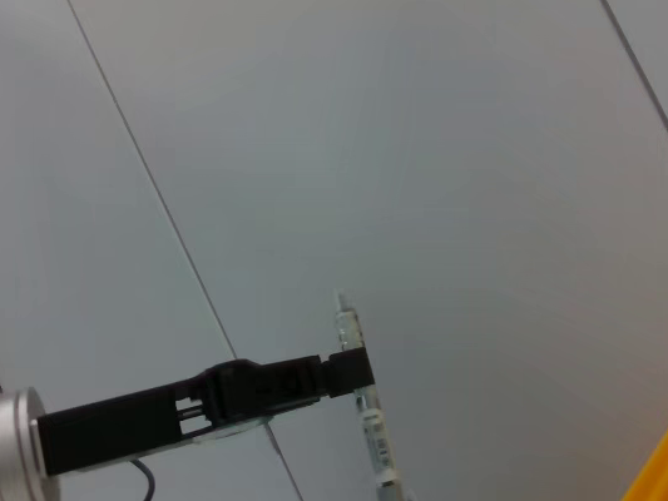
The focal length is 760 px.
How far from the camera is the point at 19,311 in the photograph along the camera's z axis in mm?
851

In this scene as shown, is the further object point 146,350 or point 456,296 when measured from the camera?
point 146,350

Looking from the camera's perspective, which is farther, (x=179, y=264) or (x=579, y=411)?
(x=179, y=264)

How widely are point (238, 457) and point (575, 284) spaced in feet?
1.190

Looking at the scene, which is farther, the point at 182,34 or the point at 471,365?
the point at 182,34

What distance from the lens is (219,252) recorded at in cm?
64.9

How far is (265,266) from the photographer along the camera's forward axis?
0.622 metres

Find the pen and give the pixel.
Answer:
(376, 449)

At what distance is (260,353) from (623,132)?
0.347 meters

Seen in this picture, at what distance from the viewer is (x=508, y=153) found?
1.588 ft

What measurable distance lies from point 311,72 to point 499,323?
22.6 cm

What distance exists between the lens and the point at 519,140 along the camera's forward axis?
478 mm

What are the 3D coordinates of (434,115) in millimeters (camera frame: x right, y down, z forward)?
(67, -90, 508)

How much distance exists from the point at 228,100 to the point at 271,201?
0.285 ft

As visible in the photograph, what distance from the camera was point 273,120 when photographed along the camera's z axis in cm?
58.7

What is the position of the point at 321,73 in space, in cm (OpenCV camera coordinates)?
(-0.9, -12.8, 55.4)

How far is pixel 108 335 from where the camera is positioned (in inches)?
30.15

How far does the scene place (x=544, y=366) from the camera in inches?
19.65
